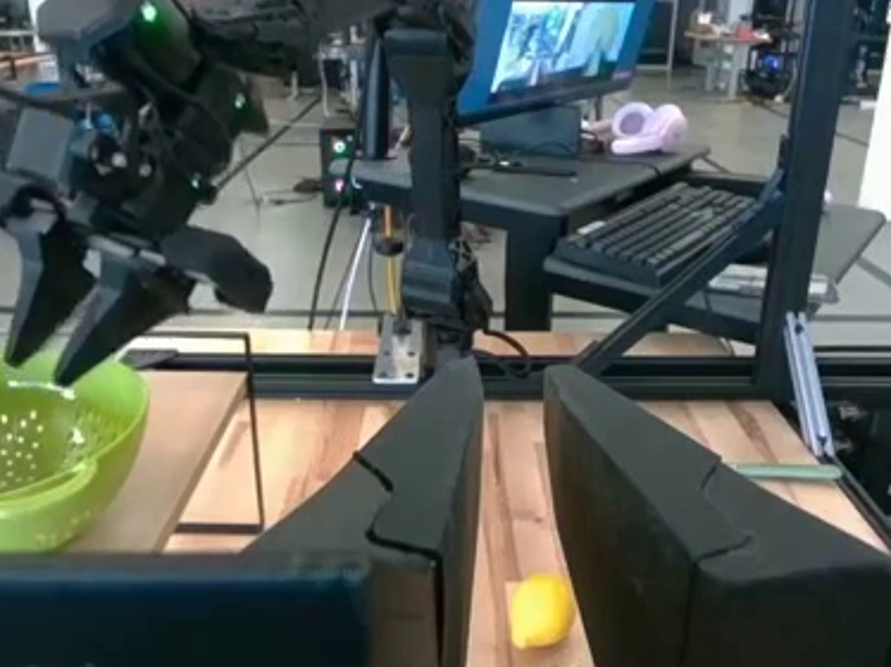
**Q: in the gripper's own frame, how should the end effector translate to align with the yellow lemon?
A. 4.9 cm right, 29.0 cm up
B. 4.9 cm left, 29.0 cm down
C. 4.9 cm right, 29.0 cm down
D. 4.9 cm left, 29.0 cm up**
C.

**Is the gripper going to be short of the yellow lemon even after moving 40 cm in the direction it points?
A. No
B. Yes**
A.

